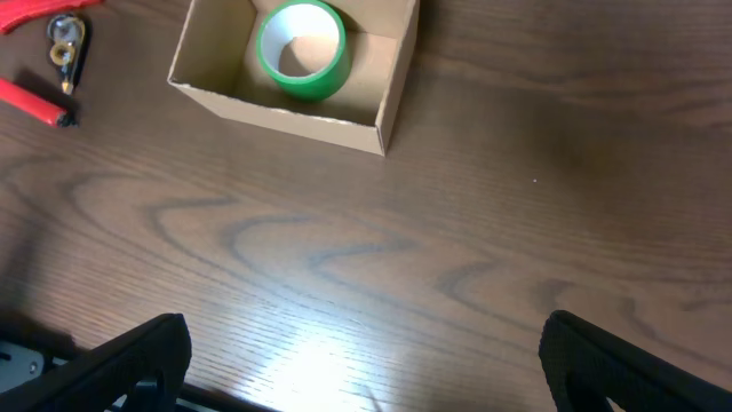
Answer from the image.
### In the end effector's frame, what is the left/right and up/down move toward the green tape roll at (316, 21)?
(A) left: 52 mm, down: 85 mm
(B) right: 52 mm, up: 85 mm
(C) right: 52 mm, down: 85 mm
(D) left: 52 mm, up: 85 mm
(D)

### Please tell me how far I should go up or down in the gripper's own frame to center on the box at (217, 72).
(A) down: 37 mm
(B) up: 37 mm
(B)

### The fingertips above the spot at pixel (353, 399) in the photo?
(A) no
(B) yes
(B)

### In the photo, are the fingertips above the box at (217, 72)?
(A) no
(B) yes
(A)

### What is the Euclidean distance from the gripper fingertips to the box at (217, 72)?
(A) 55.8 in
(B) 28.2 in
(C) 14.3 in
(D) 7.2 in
(C)

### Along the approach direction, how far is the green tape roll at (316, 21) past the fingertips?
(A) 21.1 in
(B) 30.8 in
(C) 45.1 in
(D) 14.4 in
(D)

